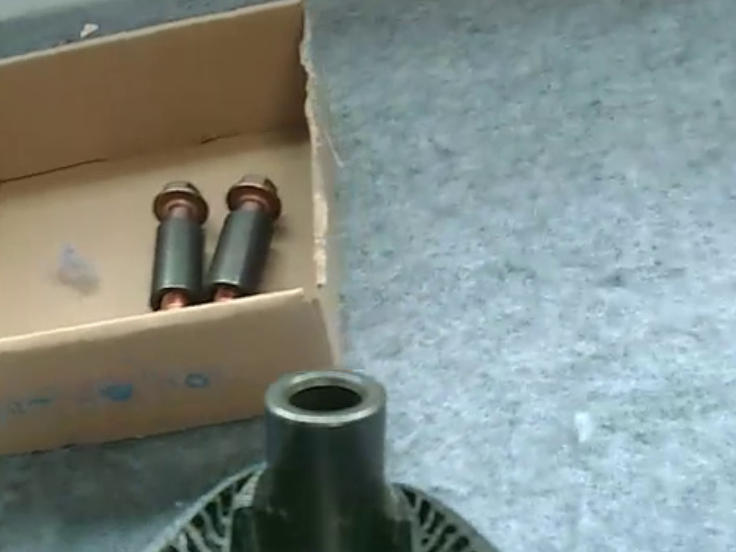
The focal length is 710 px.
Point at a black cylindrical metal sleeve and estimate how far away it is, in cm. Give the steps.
Location: (326, 469)
Edges: (258, 490), (392, 490)
Span in the image = 392 - 258 = 134 px
True span ≈ 2.0 cm
Depth = focal length · true span / span in the image = 710 · 2.0 / 134 = 10.6 cm
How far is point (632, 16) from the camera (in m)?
0.311
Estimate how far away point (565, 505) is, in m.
0.188
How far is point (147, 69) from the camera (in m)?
0.281
